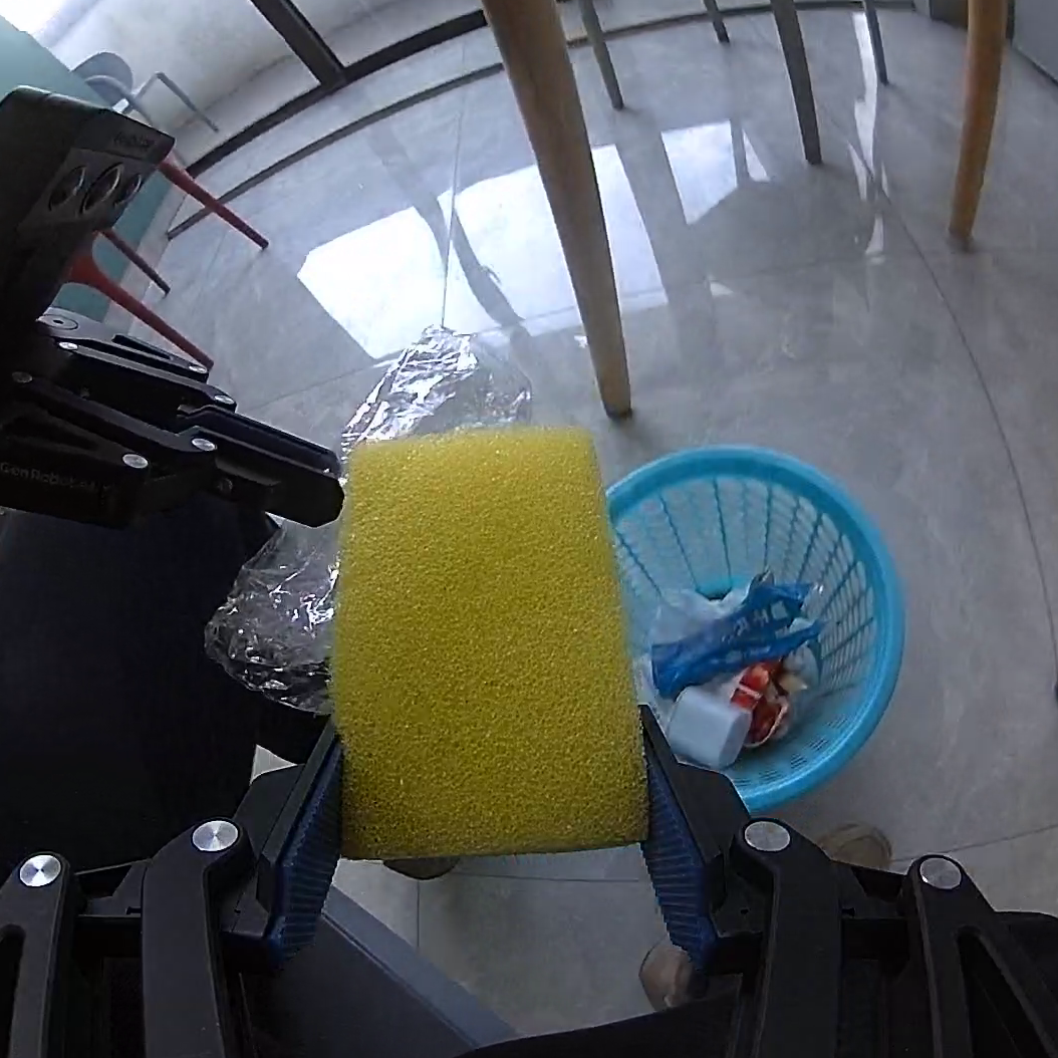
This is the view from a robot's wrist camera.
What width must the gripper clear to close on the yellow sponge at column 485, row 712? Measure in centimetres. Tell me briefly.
Best guess: 5 centimetres.
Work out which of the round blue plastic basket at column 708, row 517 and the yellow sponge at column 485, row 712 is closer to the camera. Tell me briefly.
The yellow sponge is the nearer one.
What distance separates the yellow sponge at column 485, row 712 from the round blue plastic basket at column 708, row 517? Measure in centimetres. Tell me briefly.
Somewhere around 45 centimetres.
